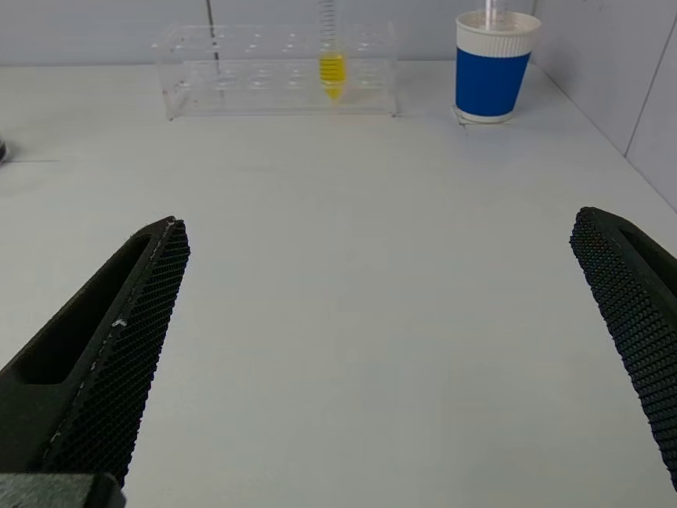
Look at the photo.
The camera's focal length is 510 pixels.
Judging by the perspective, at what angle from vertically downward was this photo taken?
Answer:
51°
